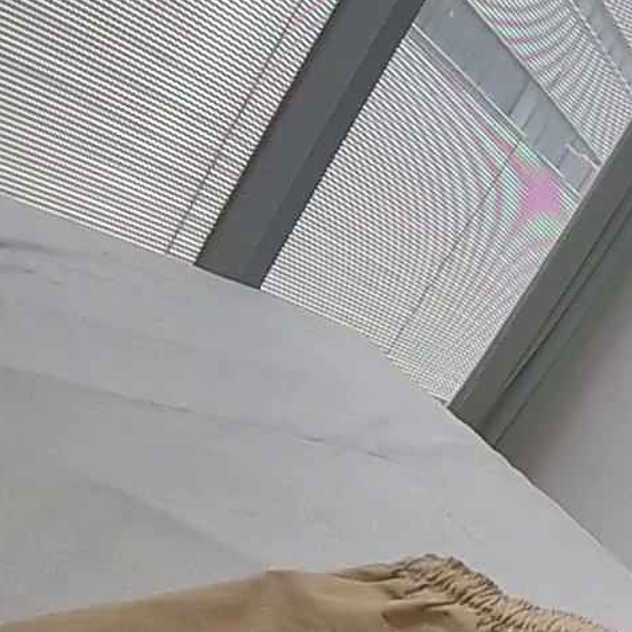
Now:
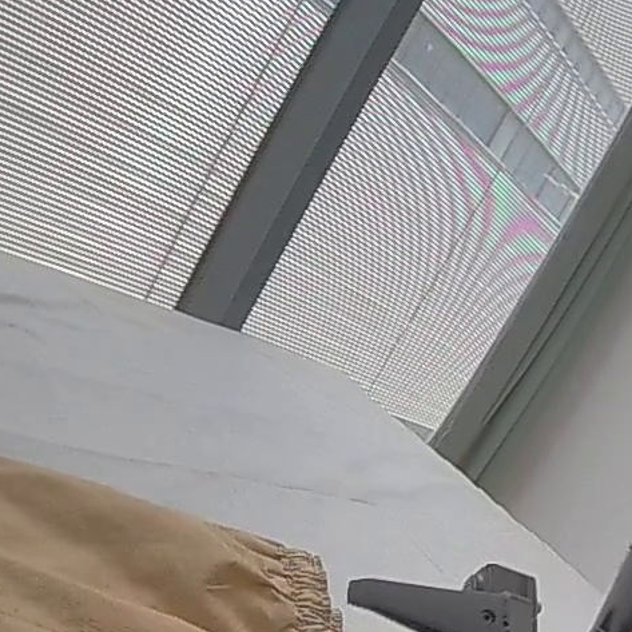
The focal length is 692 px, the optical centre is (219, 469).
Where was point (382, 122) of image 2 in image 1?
[401, 89]
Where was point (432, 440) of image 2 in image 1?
[450, 404]
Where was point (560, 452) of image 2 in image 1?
[576, 423]
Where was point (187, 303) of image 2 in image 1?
[204, 263]
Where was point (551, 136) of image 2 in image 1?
[573, 107]
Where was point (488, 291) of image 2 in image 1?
[506, 262]
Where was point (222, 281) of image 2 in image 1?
[238, 244]
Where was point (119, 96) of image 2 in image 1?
[138, 55]
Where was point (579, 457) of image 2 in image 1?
[594, 431]
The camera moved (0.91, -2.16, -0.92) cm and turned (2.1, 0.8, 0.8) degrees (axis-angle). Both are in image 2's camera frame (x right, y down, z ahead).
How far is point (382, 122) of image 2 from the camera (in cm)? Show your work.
Same point in image 1: (401, 89)
Lens distortion: too large to triangulate
Depth by eye ~ 144.4 cm
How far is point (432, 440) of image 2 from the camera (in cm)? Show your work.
Same point in image 1: (450, 404)
Lens distortion: too large to triangulate
Depth by eye ~ 206.1 cm
